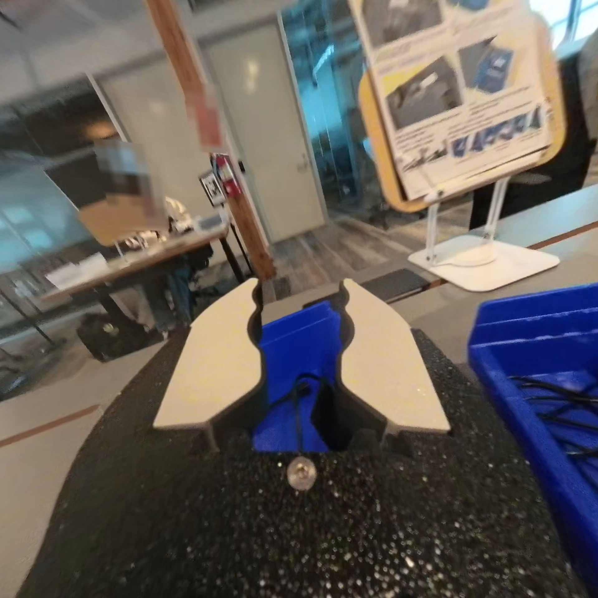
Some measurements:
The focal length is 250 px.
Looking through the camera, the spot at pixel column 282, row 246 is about 362.6 centimeters away.
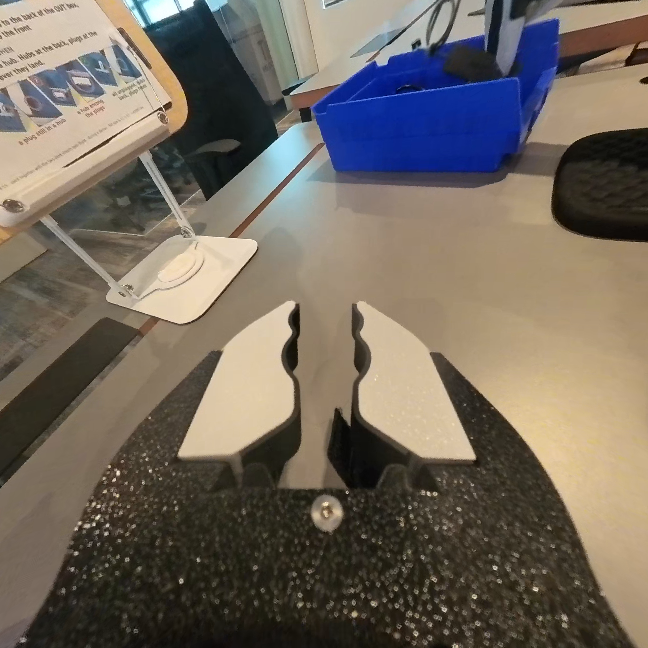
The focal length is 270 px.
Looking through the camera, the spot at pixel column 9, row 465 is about 27.9 centimeters away.
